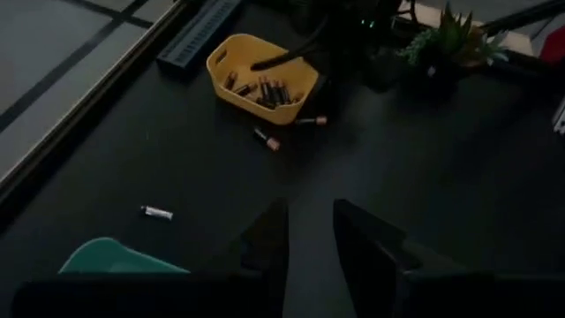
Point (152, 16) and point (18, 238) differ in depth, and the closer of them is point (18, 238).
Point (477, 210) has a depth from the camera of 0.412 metres.
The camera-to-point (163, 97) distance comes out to 0.446 metres.
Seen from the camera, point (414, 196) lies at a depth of 0.411 metres.
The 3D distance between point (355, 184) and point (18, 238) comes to 0.416 metres.
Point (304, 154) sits 0.425 metres from the camera.
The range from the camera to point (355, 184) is 0.410 metres.
